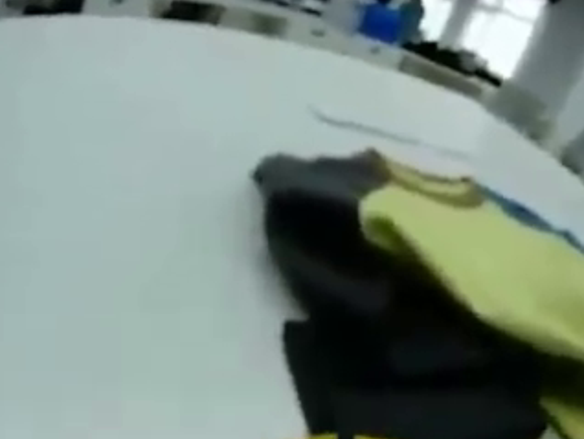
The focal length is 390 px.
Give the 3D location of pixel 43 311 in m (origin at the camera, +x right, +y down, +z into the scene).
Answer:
(-0.100, 0.032, 0.129)

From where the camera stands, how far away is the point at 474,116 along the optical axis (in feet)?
2.713

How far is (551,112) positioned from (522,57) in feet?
2.983

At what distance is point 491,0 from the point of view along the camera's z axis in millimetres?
4415

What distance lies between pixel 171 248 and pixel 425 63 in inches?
101.49

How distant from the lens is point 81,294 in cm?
14.2

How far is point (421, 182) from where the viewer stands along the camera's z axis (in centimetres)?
32.9

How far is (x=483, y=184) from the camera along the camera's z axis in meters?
0.405

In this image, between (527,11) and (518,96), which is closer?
(518,96)

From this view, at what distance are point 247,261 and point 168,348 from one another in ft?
0.209

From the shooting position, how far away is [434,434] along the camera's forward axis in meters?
0.118

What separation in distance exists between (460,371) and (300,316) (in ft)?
0.237

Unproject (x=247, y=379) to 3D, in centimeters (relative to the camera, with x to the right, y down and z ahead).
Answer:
(-1.7, 5.7, 13.2)

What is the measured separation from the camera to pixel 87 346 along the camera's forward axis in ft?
0.406

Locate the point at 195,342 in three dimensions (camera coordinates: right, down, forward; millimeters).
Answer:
(-37, 45, 140)

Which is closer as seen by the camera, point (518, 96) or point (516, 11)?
point (518, 96)

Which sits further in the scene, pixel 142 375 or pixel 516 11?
pixel 516 11

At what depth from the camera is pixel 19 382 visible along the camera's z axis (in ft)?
0.333

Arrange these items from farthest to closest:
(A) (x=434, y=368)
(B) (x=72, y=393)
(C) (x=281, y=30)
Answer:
(C) (x=281, y=30) > (A) (x=434, y=368) > (B) (x=72, y=393)

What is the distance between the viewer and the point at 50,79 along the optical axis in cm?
34.4

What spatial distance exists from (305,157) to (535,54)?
4.681 metres

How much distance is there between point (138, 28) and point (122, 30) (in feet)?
0.146

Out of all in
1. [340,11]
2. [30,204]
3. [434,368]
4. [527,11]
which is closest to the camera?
[434,368]
